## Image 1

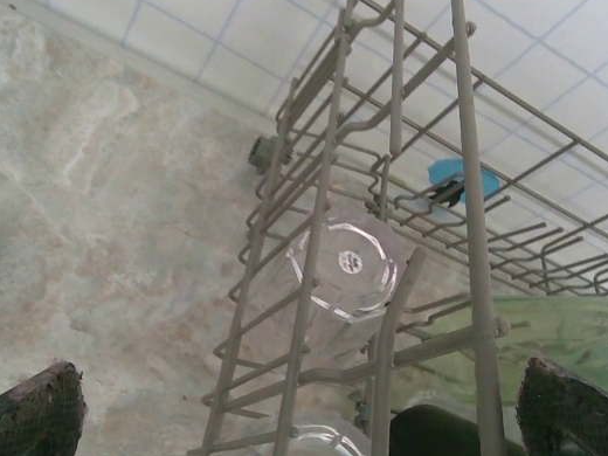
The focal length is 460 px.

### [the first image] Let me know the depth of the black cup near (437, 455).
263 mm

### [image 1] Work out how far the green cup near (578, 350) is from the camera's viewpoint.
269 mm

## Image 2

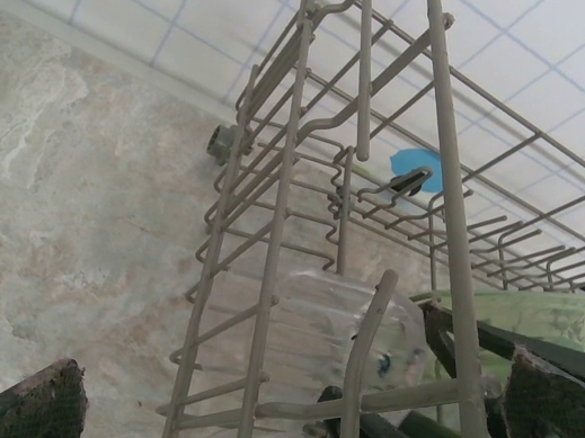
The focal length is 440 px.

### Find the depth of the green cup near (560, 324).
253 mm

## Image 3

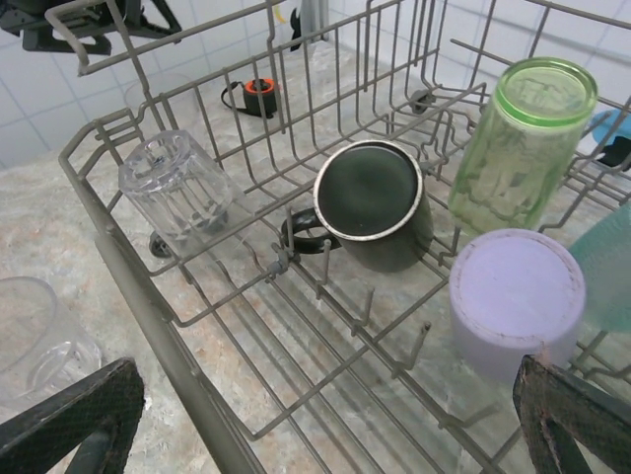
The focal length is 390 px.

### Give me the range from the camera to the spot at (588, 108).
240 mm

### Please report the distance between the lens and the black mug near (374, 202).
276 mm

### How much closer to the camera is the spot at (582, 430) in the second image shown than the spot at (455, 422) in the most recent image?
216 mm

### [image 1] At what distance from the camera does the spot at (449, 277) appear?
475 mm

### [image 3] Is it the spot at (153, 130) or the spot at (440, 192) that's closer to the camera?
The spot at (153, 130)

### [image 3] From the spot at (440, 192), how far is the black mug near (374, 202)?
200 mm

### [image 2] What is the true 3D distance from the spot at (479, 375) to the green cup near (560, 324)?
207 mm

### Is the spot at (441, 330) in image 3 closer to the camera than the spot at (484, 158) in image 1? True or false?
True

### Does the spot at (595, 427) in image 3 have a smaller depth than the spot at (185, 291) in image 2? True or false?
True

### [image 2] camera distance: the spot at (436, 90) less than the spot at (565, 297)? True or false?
True

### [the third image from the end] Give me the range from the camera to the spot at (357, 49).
408 mm

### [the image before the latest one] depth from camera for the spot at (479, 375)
86 mm

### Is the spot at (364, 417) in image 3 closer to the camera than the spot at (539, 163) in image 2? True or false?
True

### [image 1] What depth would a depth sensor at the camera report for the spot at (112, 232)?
322 mm

